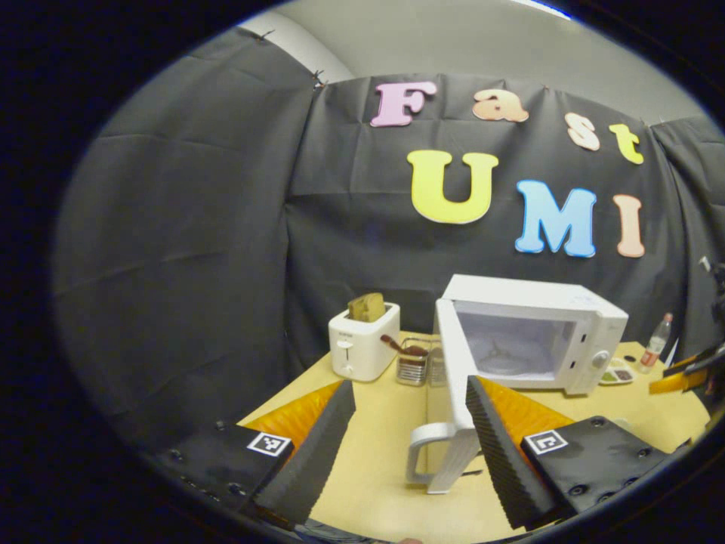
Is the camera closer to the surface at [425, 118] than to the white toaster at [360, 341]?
no

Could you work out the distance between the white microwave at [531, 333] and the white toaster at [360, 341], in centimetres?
49.3

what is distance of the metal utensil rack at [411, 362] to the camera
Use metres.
0.546

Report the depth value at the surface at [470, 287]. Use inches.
22.6

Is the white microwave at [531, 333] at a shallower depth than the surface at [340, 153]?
yes

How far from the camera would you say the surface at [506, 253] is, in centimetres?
77.8

